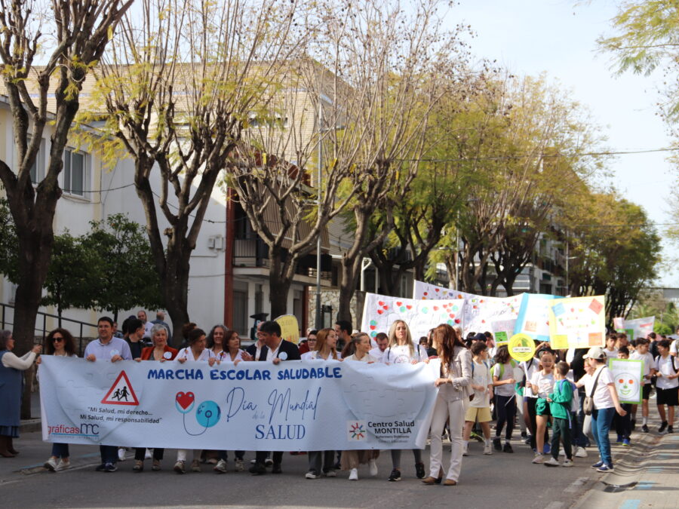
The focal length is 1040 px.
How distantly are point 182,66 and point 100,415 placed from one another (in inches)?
397

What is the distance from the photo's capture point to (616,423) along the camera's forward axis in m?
16.9

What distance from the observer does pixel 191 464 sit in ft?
40.0

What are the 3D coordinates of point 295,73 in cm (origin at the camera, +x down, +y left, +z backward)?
(-428, 104, -2450)

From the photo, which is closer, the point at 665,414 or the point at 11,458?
the point at 11,458

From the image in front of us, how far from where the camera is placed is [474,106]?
121 ft

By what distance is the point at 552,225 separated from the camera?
63.4m

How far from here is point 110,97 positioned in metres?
18.6

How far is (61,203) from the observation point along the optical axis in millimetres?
30511

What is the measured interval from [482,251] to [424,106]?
1654 cm

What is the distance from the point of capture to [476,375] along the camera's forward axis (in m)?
14.1

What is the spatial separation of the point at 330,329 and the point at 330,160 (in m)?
17.4

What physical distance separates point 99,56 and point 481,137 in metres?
21.3

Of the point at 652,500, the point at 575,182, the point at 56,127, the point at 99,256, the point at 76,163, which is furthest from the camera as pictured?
the point at 575,182

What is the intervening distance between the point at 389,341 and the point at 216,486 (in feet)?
11.0

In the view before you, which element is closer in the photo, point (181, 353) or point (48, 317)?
point (181, 353)

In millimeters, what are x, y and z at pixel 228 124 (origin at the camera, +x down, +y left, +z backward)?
(-2448, 2073, -19429)

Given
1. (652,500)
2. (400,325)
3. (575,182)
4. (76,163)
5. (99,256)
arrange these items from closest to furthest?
(652,500) < (400,325) < (99,256) < (76,163) < (575,182)

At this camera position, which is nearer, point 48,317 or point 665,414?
point 665,414

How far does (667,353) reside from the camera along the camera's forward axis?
18933mm

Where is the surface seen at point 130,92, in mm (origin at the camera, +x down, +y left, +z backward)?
(-2888, 3714, -18437)

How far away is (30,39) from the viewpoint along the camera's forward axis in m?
15.8

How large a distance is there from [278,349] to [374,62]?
16.4 metres
